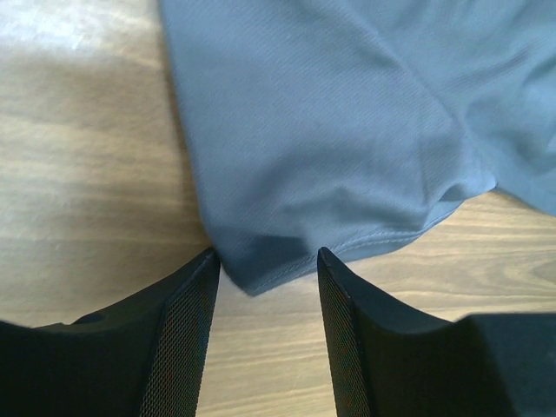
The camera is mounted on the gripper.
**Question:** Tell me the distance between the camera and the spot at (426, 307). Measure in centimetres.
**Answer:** 22.9

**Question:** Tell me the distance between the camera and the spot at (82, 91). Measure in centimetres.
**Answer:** 11.4

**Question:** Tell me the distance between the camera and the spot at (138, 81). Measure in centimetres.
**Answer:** 11.9

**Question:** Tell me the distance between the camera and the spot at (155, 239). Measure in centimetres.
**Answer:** 14.0

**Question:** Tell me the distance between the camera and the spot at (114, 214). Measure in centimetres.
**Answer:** 13.0

